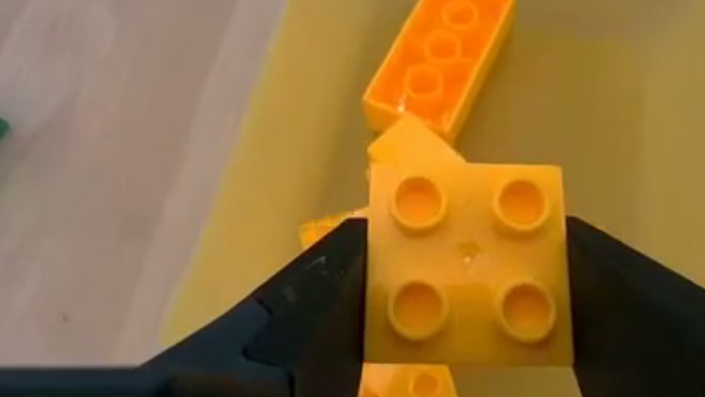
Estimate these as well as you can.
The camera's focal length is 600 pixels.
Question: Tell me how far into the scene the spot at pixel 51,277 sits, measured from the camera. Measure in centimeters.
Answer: Somewhere near 21 cm.

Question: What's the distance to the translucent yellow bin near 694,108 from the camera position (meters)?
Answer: 0.20 m, roughly.

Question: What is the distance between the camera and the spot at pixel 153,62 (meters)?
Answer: It's about 0.24 m away.

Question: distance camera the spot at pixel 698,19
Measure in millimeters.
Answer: Estimated at 178 mm.

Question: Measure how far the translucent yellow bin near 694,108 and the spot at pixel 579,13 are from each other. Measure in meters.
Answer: 0.05 m or so.

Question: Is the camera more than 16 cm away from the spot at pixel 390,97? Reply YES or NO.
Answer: YES

